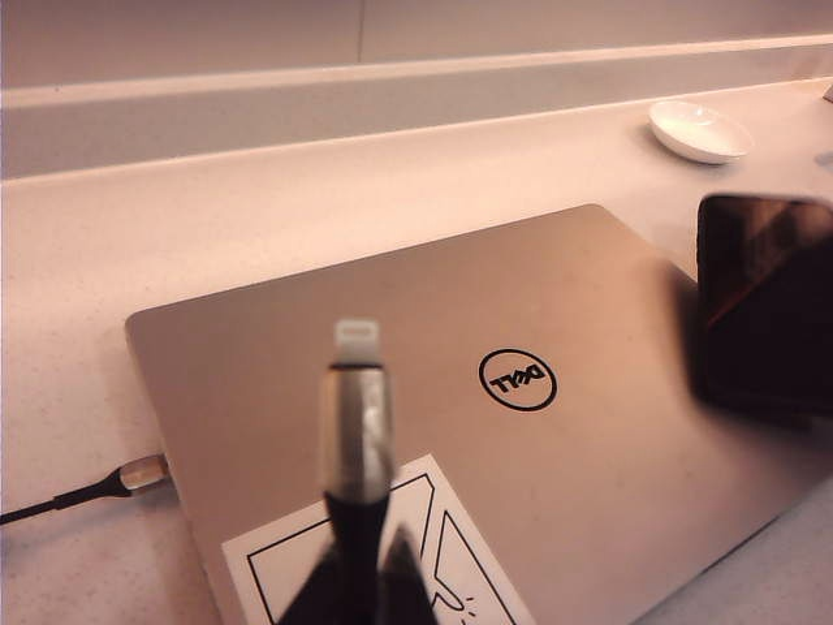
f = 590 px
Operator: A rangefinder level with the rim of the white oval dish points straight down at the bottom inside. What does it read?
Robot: 1.3 cm.
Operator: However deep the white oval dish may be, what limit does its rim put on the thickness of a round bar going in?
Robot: 9.2 cm.
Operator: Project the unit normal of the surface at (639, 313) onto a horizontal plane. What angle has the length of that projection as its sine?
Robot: 1°.
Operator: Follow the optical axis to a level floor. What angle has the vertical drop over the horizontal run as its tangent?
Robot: 44°.
